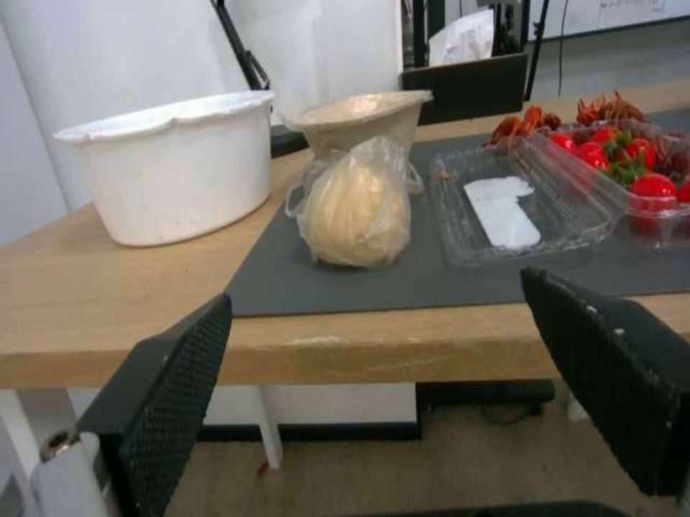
Operator: Estimate, in the real 3D scene, the distance from pixel [545, 68] to pixel [286, 408]. Give it in cm.
Robot: 245.2 centimeters.
Operator: Tell me which of pixel [545, 68] and pixel [317, 329] is more distant from the lens.
Robot: Pixel [545, 68].
Operator: Tell me the distance from the camera to pixel [258, 435]. Give it in cm.
Robot: 113.9 centimeters.
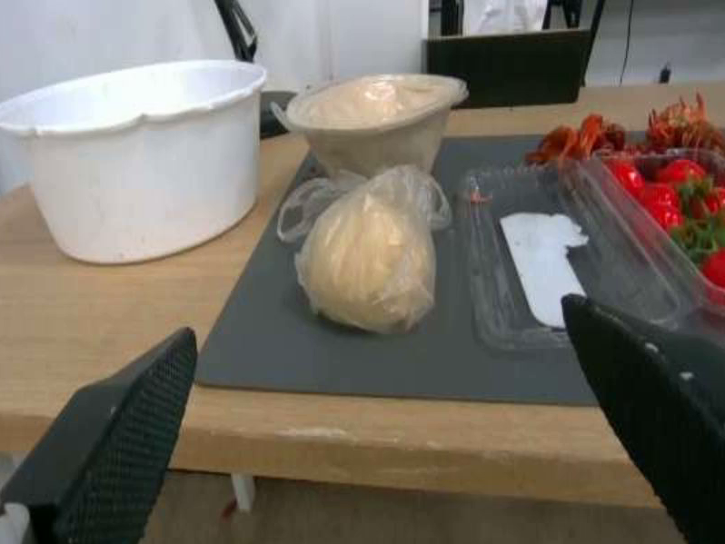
Operator: Estimate, in the real 3D scene, the distance from pixel [52, 44] to pixel [33, 108]. Give it in cm.
Robot: 53.6 centimeters.
Operator: Tell me which of pixel [523, 440] and pixel [110, 422] is more distant from the lens.
Robot: Pixel [523, 440].
Operator: Tell me the distance from the camera to pixel [660, 288]. Give it in cm.
Robot: 25.9 centimeters.
